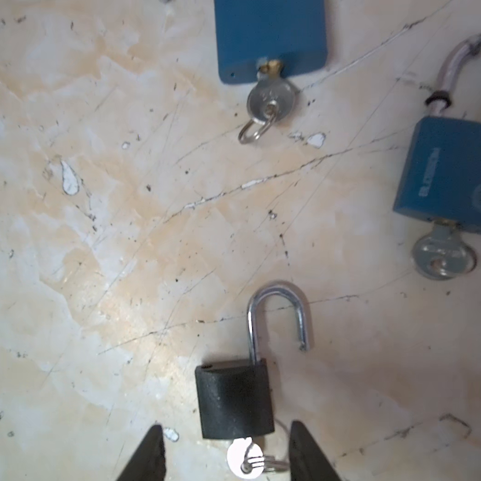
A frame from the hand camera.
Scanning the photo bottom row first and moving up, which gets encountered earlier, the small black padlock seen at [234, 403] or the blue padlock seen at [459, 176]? the small black padlock
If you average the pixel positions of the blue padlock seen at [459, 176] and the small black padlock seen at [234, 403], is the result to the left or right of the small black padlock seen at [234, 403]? right
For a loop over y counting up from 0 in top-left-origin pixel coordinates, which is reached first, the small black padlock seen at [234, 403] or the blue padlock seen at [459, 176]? the blue padlock
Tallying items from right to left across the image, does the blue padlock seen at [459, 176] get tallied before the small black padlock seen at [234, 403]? yes
